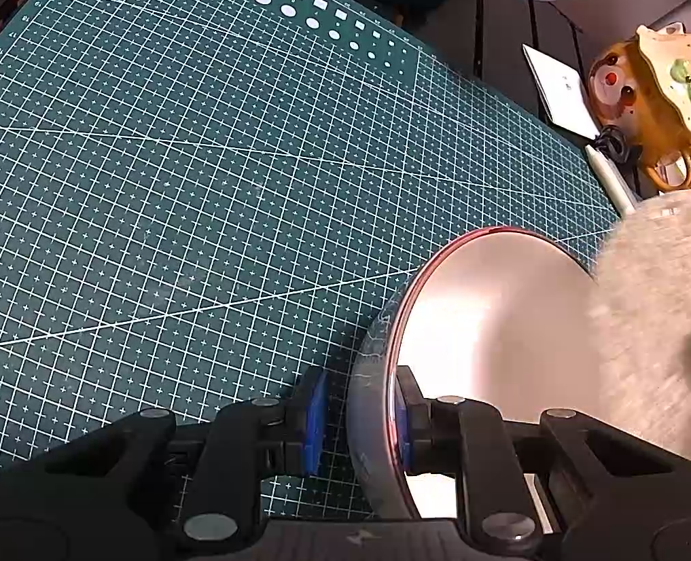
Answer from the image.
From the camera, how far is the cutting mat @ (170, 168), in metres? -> Looks like 0.172 metres.
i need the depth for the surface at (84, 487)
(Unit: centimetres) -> Its depth is about 6.6 centimetres.
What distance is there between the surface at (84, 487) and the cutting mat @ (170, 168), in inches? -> Somewhere around 5.1 inches.
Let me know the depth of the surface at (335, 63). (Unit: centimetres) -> Somewhere near 22.8 centimetres.
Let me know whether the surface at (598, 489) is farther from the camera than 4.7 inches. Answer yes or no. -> no
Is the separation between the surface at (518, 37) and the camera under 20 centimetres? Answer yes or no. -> no
